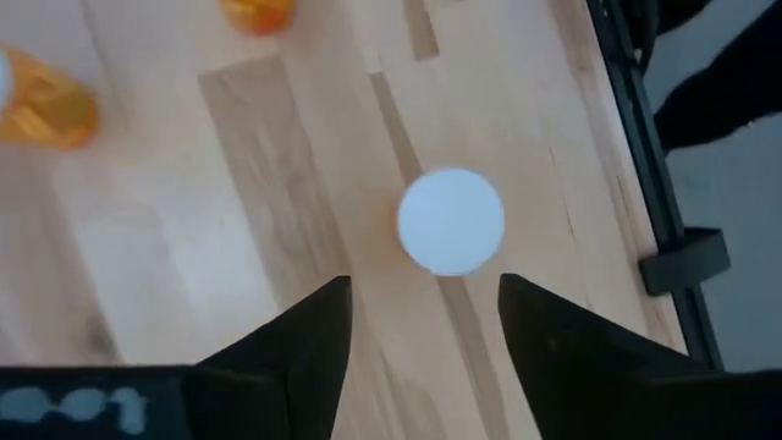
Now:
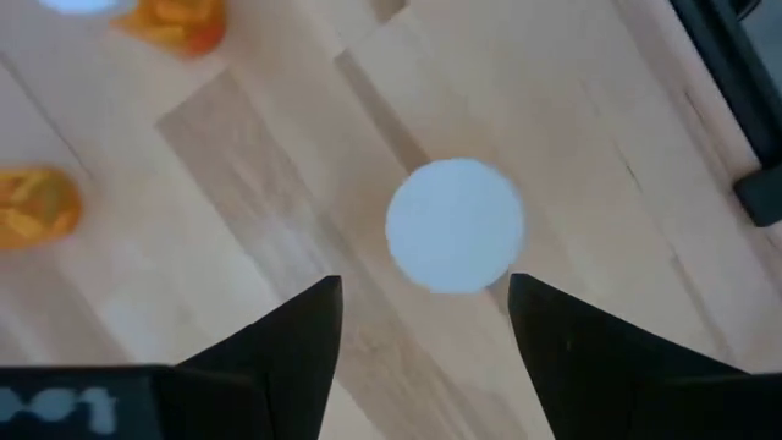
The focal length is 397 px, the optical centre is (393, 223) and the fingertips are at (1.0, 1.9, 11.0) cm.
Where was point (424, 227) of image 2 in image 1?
[430, 216]
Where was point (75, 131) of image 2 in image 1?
[118, 60]
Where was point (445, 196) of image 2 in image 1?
[452, 195]
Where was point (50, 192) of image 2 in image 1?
[73, 106]
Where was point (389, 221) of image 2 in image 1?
[401, 208]
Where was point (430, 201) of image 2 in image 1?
[440, 196]
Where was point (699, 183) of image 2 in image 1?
[616, 253]
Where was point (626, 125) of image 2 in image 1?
[574, 192]
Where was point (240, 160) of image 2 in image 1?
[264, 131]
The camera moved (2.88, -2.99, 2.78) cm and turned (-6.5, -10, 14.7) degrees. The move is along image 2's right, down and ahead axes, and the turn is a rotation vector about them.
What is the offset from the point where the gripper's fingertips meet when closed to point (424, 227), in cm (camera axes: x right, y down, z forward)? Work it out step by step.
In image 1: (430, 216)
Lens distortion: small
Without the rotation = (430, 216) rotated by (6.5, 10, -14.7) degrees = (493, 151)
Shift in y = 151 - 227 = -76 px
Pixels from centre = 151 - 223 = -72 px
Depth = (focal length × move down - pixels from centre × move ahead) / shift = (397 × (-2.99) - (-72) × 2.78) / (-76) = (-1187.03 - (-200.16)) / (-76) = -986.87 / (-76) = 13.0 cm
Right of the camera = (x - centre x) × depth / focal length = (424 - 393) × 13.0 / 397 = 1.0 cm
Down from the camera = (y - centre y) × depth / focal length = (227 - 223) × 13.0 / 397 = 0.1 cm
Offset = (right, down, depth) - fingertips = (1.0, 0.1, 13.0) - (1.0, 1.9, 11.0) = (0.0, -1.8, 2.0) cm
If I closed now, would that point be between the fingertips? no
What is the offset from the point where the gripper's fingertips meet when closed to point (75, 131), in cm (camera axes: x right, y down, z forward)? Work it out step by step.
In image 1: (118, 60)
Lens distortion: small
Without the rotation = (118, 60) rotated by (6.5, 10, -14.7) degrees = (167, 89)
Shift in x = 167 - 75 = 92 px
Pixels from centre = 167 - 393 = -226 px
Depth = (focal length × move right - pixels from centre × move ahead) / shift = (397 × 2.88 - (-226) × 2.78) / 92 = (1143.36 - (-628.28)) / 92 = 1771.64 / 92 = 19.3 cm
Right of the camera ≈ -15.7 cm
Down from the camera ≈ -4.5 cm
Offset = (right, down, depth) - fingertips = (-15.7, -4.5, 19.3) - (1.0, 1.9, 11.0) = (-16.7, -6.4, 8.3) cm
If I closed now, would that point be between the fingertips? no
